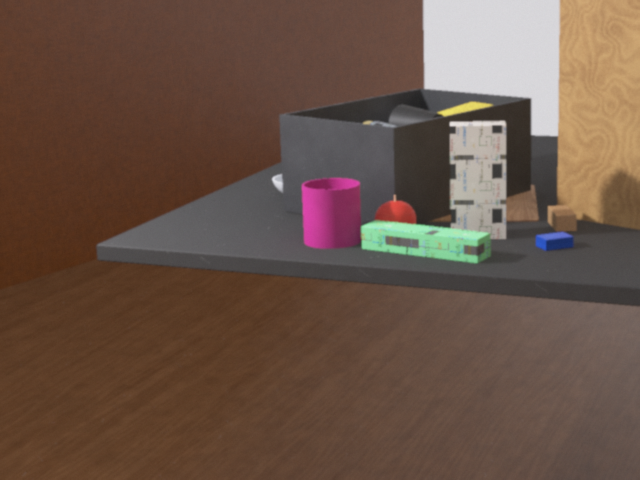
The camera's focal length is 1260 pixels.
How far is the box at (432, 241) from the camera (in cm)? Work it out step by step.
Actual span ≈ 20.2 cm
Edge pixels: (362, 234), (489, 248)
Apparent span = √((489 − 362)² + (248 − 234)²) = 128 px
Distance from the camera = focal length × actual span / apparent span = 1260 × 20.2 / 128 = 198.8 cm
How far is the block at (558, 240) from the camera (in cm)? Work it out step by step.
Actual span ≈ 5.4 cm
Edge pixels: (536, 243), (572, 239)
Apparent span = √((572 − 536)² + (243 − 239)²) = 36 px
Distance from the camera = focal length × actual span / apparent span = 1260 × 5.4 / 36 = 189.0 cm
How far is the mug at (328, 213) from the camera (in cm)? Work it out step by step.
Actual span ≈ 8.9 cm
Edge pixels: (303, 214), (360, 212)
Apparent span = √((360 − 303)² + (214 − 212)²) = 57 px
Distance from the camera = focal length × actual span / apparent span = 1260 × 8.9 / 57 = 196.7 cm
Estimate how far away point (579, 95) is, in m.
2.038
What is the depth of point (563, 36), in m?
2.037
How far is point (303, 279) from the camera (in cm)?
512.2
